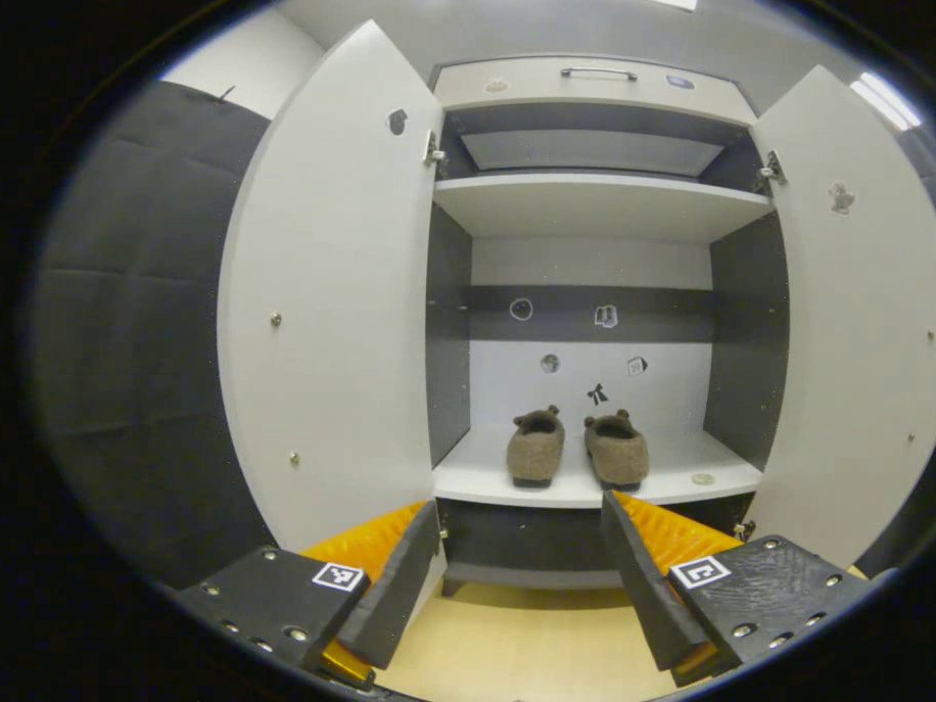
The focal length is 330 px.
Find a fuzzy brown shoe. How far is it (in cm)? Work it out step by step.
Position in the image: (536, 439)
Endpoints: (508, 446), (562, 446)
Size in the image = 562 - 508 = 54 px
Actual size ≈ 7.5 cm
Depth = focal length × actual size / size in the image = 330 × 7.5 / 54 = 45.8 cm
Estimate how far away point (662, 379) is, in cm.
61.6
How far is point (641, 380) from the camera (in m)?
0.625
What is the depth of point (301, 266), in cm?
18.6
